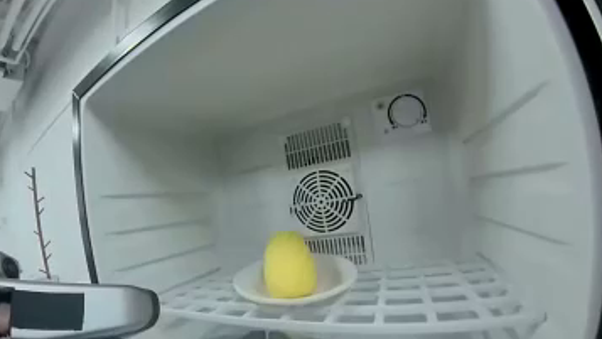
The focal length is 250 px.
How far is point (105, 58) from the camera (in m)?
0.200
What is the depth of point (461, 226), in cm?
25.3
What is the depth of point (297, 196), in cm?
34.1
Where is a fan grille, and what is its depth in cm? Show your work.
Position in the image: (322, 199)
Edges: (295, 188), (350, 215)
Apparent size = √((350 - 295)² + (215 - 188)²) = 61 px
Actual size ≈ 7.9 cm
Depth = focal length × actual size / apparent size = 250 × 7.9 / 61 = 32.4 cm
